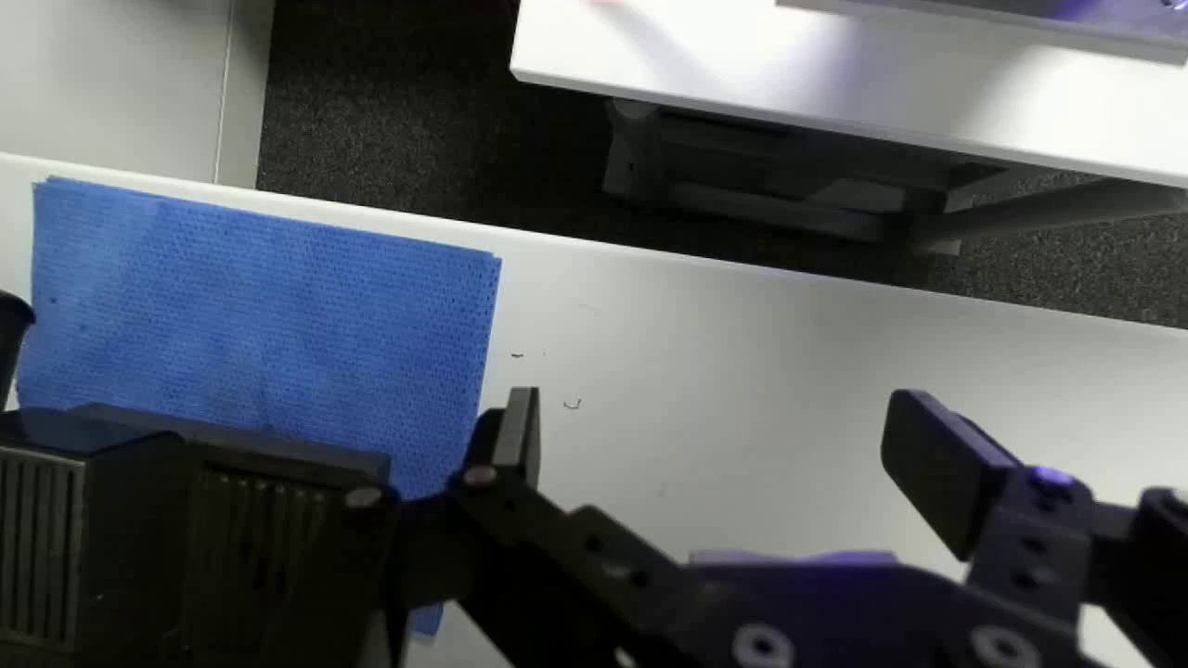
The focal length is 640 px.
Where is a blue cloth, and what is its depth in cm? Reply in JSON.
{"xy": [261, 314], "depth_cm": 33.8}
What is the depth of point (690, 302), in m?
0.30
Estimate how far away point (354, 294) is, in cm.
32.9
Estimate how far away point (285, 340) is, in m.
0.34
